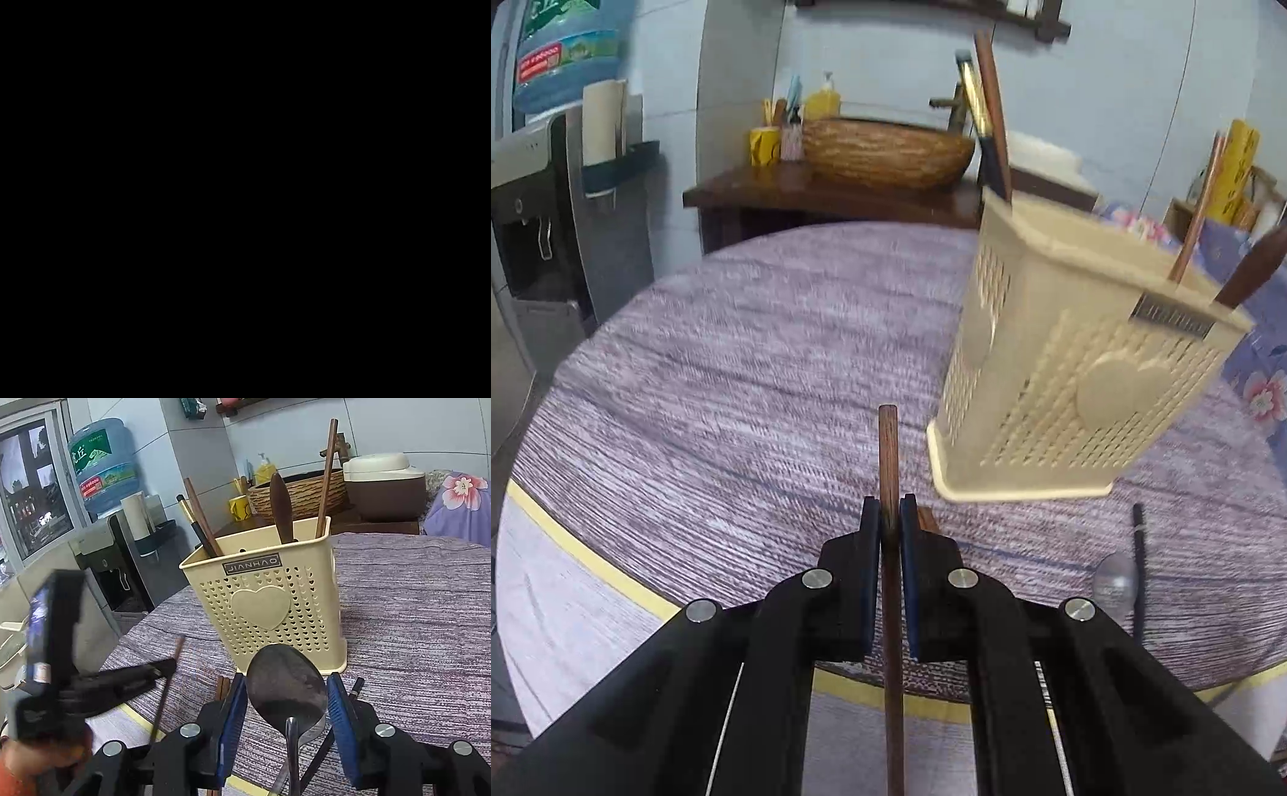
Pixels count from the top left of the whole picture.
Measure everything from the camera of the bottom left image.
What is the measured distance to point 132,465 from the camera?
3.182 feet

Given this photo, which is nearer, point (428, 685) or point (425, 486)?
point (428, 685)

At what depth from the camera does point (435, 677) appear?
20.6 centimetres

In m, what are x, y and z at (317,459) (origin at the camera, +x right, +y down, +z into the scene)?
(0.297, -0.616, 1.049)

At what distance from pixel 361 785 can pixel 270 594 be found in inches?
7.51

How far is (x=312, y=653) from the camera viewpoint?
265 mm

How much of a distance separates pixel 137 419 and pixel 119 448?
0.15m

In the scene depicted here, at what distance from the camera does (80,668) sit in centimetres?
103.6

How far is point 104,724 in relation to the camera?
313 millimetres

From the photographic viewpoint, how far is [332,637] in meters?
0.25

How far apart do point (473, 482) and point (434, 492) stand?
143mm

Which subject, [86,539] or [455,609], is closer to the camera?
[455,609]

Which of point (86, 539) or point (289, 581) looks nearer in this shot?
point (289, 581)

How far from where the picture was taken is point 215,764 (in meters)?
0.07

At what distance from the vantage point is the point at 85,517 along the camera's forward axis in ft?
3.61

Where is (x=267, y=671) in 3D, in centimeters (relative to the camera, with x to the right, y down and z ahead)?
(0.9, 3.1, 10.8)

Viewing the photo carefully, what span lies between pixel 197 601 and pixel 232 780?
15.41 inches
